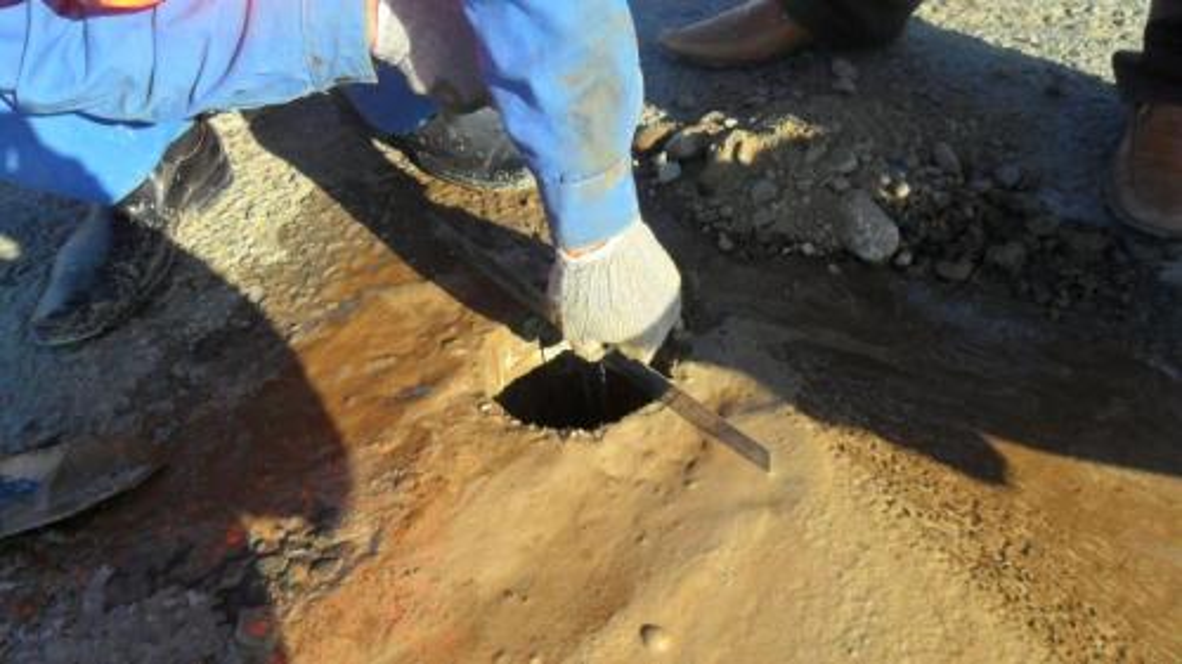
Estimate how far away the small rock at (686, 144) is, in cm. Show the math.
Endpoints: (664, 144), (707, 144)
True size: about 10.4 cm
Size in pixels = 707 - 664 = 43 px
Focal length: about 1040 px
Depth = focal length * true size / size in pixels = 1040 * 10.4 / 43 = 251.5 cm
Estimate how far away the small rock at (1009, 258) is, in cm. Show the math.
Endpoints: (985, 256), (1027, 256)
True size: about 8.9 cm
Size in pixels = 1027 - 985 = 42 px
Depth = focal length * true size / size in pixels = 1040 * 8.9 / 42 = 220.4 cm
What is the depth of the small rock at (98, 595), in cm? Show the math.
Endpoints: (103, 564), (89, 619)
True size: about 10.4 cm
Size in pixels = sqrt((103 - 89)^2 + (619 - 564)^2) = 57 px
Depth = focal length * true size / size in pixels = 1040 * 10.4 / 57 = 189.8 cm
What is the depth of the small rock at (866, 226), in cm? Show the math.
Endpoints: (866, 192), (866, 261)
True size: about 15.3 cm
Size in pixels = 261 - 192 = 69 px
Depth = focal length * true size / size in pixels = 1040 * 15.3 / 69 = 230.6 cm
